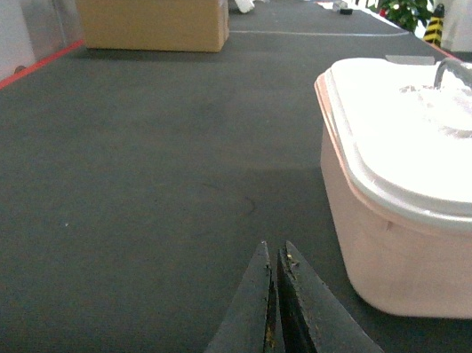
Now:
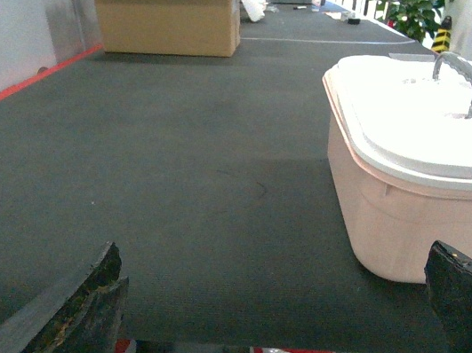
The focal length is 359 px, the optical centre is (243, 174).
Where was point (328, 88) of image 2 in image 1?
[320, 96]
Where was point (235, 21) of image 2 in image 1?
[222, 14]
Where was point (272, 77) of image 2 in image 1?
[262, 74]
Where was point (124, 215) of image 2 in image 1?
[100, 238]
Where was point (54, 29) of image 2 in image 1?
[31, 25]
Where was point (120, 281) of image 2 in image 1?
on the gripper
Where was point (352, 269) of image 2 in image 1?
[348, 299]
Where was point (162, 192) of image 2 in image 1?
[142, 210]
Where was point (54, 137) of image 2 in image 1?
[28, 147]
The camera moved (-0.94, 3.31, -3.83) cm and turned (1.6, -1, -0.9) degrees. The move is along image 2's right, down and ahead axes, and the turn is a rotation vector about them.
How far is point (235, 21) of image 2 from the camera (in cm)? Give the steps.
Match in image 1: (222, 14)
Lens distortion: small
With the camera's turn undone = (222, 14) rotated by (-1.6, 1, 0.9) degrees = (231, 26)
Parallax in y = 26 - 21 = 5 px, too small to triangulate
Estimated depth ≈ 125.5 cm
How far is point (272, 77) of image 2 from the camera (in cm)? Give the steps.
Match in image 1: (262, 74)
Lens distortion: small
With the camera's turn undone = (262, 74) rotated by (-1.6, 1, 0.9) degrees = (270, 85)
Parallax in y = 85 - 77 = 8 px, too small to triangulate
Estimated depth ≈ 102.5 cm
